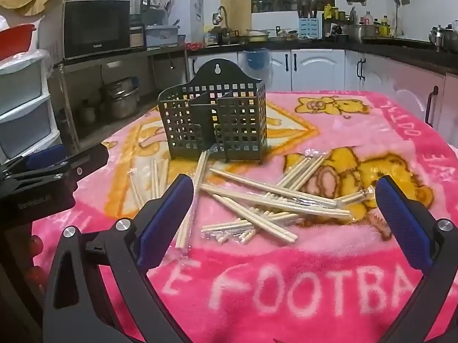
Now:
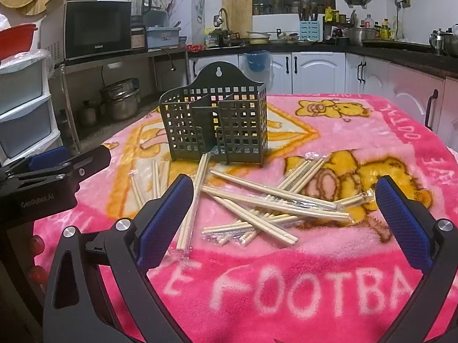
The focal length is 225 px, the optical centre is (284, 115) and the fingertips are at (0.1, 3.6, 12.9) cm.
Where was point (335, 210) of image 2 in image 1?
[336, 207]
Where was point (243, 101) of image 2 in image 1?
[242, 98]
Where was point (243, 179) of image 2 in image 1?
[243, 177]
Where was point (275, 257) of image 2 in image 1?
[275, 256]
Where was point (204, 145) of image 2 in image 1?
[203, 143]
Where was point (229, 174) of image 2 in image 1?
[228, 172]
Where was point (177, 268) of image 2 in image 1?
[175, 267]
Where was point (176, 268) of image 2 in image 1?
[175, 267]
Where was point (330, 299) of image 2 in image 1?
[330, 297]
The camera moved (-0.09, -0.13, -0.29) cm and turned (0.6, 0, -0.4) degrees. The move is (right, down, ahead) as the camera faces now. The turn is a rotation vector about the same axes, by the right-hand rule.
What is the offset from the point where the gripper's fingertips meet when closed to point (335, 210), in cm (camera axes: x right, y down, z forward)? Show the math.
In image 1: (336, 207)
Lens distortion: small
Corrected for the turn = (336, 207) rotated by (-0.6, 0, 0.4) degrees = (336, 210)
Shift in x = 336 - 335 = 1 px, too small to triangulate
Estimated depth: about 23.4 cm
Right of the camera: about 5.8 cm
Down from the camera: about 10.7 cm
Offset = (right, down, depth) - fingertips = (5.8, 10.7, 23.4) - (0.1, 3.6, 12.9) = (5.7, 7.1, 10.5) cm
Is that point where the fingertips would close? no
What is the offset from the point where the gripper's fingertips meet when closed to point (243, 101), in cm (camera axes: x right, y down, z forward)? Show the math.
In image 1: (242, 98)
Lens distortion: small
Corrected for the turn = (242, 98) rotated by (-0.6, 0, 0.4) degrees = (242, 100)
Shift in x = 242 - 243 = -1 px, too small to triangulate
Estimated depth: about 32.3 cm
Right of the camera = (x - centre x) * depth / focal length = (243 - 284) * 32.3 / 225 = -5.9 cm
Down from the camera = (y - centre y) * depth / focal length = (101 - 115) * 32.3 / 225 = -2.0 cm
Offset = (right, down, depth) - fingertips = (-5.9, -2.0, 32.3) - (0.1, 3.6, 12.9) = (-6.0, -5.6, 19.4) cm
Is that point where the fingertips would close? no
